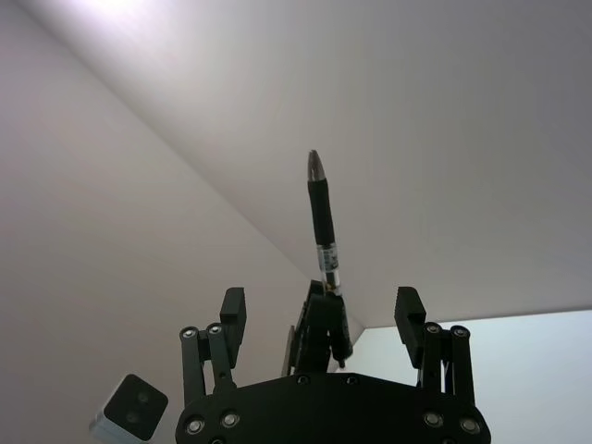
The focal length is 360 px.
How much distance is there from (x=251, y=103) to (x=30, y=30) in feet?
2.089

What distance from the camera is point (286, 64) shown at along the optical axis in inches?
19.51

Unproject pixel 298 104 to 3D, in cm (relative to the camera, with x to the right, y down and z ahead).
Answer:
(0.1, -17.3, 53.6)

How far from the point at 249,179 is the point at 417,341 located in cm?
67.8

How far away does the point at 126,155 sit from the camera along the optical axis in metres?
0.843

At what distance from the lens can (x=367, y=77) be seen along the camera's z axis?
1.401 feet

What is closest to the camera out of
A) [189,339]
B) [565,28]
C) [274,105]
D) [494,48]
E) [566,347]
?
[189,339]

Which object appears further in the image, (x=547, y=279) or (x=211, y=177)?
(x=211, y=177)

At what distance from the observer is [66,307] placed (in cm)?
72.2

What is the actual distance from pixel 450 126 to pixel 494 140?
0.047m

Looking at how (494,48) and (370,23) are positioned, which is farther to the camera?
(370,23)

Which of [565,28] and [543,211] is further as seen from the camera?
[543,211]

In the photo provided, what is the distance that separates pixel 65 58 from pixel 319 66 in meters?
0.717

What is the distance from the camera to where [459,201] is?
0.470 meters

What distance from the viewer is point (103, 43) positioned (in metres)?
0.779

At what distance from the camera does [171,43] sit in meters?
0.624

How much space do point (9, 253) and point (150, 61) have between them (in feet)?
1.540

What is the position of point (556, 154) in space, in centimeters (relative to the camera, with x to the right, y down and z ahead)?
(25.0, -6.6, 34.8)

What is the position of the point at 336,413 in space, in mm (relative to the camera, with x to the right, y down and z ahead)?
(11, 56, 105)

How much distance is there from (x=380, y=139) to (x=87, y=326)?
0.670 metres

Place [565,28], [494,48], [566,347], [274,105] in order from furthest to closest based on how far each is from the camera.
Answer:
[274,105], [566,347], [494,48], [565,28]

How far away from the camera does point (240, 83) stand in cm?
58.5

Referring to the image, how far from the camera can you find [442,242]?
0.548 metres
